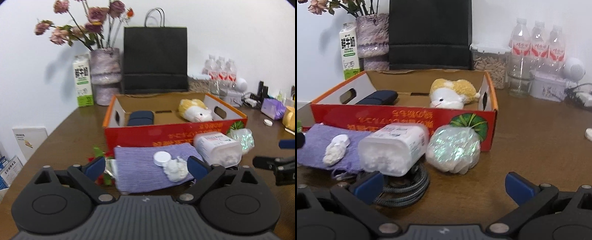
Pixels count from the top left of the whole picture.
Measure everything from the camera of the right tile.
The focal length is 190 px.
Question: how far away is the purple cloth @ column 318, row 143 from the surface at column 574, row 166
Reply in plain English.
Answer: Somewhere around 414 mm.

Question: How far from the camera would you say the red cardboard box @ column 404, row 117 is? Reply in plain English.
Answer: About 272 mm from the camera.

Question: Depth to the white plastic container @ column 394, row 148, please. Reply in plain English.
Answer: It's about 195 mm away.

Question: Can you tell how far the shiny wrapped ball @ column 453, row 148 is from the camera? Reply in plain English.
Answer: Depth: 217 mm.

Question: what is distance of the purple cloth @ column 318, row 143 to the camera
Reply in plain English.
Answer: I'd say 250 mm.

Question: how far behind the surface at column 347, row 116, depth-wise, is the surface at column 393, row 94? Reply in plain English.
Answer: 149 mm farther.

